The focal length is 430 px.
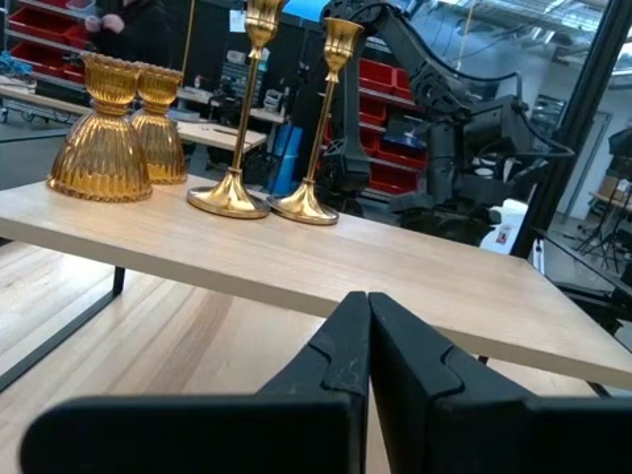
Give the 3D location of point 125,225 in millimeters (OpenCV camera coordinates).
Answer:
(-116, -7, 263)

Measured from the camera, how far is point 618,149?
14.077 ft

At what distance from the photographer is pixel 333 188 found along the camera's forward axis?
0.73 metres

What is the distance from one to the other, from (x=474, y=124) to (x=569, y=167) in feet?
0.84

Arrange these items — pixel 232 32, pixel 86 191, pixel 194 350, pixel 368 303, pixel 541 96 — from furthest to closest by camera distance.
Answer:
pixel 232 32
pixel 541 96
pixel 194 350
pixel 86 191
pixel 368 303

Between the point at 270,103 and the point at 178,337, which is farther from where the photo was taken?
the point at 270,103

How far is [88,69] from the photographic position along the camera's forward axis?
0.29m

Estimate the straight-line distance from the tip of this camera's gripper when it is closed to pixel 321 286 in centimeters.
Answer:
13.9

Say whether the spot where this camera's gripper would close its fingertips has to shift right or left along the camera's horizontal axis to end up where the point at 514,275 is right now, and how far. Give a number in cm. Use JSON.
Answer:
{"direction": "right", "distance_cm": 15.9}

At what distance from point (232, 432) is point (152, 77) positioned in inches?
14.64

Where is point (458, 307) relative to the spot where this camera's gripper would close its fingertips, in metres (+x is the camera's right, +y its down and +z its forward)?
(0.077, 0.025, 0.158)

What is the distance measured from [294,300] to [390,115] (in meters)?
4.77

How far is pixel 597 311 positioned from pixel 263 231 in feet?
2.48

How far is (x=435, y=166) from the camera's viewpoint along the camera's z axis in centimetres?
57.7

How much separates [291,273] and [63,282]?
0.33 meters

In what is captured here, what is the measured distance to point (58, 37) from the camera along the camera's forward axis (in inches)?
184.71

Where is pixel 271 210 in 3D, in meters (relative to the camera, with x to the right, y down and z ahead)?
(-0.038, -0.023, 0.371)

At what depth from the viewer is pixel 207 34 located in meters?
4.85

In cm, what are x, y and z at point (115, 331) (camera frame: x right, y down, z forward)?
(-18.7, 8.8, 40.2)

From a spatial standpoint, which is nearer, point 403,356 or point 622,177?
point 403,356

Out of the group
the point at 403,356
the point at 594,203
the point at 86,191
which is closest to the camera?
the point at 403,356

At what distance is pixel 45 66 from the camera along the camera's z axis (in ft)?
14.98

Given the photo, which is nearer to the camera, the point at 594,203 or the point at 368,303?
the point at 368,303

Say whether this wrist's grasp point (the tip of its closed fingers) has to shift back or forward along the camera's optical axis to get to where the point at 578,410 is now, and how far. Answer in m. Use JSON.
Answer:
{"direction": "back", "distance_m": 0.075}

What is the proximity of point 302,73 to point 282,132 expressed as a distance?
0.73 metres

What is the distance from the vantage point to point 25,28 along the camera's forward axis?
4.65 metres

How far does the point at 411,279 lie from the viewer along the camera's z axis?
293 millimetres
